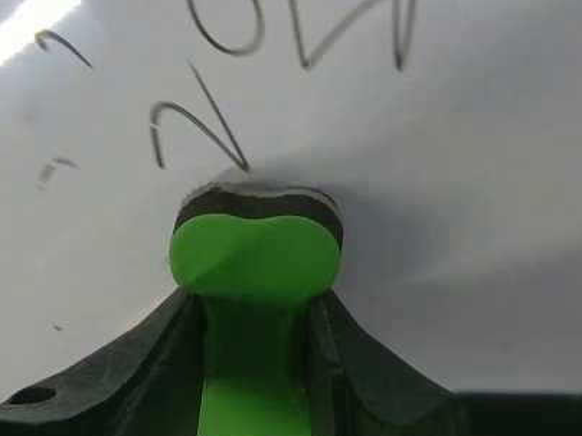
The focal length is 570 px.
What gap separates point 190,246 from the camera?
0.118 metres

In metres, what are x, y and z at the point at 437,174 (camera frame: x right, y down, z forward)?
(0.031, -0.009, 0.121)

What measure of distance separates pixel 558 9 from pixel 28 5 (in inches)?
4.06

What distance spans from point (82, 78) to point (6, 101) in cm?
2.2

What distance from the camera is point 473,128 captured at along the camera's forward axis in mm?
114

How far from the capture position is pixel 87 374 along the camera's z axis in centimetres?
8.4

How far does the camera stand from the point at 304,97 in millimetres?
117

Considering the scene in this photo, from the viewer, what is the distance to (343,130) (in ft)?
0.391

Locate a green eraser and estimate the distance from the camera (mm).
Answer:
[252,262], 118 mm

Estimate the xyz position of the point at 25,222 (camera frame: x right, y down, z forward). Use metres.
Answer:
(-0.072, 0.001, 0.150)

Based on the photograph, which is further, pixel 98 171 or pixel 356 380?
pixel 98 171

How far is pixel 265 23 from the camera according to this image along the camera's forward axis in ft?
0.360

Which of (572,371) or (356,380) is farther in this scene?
(572,371)

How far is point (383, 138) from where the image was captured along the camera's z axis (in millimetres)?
119

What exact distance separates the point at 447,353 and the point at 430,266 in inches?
1.13

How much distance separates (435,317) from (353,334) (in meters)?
0.045

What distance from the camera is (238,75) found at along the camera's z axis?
117 millimetres

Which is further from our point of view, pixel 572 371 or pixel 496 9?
pixel 572 371
